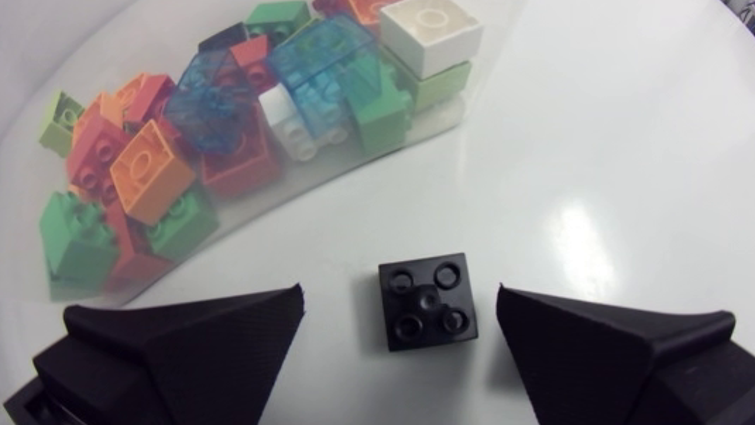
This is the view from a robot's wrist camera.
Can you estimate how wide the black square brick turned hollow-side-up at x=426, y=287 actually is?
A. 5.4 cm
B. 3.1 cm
B
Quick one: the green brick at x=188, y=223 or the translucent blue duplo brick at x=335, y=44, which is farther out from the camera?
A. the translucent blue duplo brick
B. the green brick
B
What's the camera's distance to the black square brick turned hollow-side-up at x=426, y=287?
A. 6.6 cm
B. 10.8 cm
B
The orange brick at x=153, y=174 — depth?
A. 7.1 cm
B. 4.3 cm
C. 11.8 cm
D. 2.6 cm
A
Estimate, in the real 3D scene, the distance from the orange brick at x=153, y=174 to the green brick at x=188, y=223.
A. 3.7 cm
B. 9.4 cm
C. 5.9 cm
A
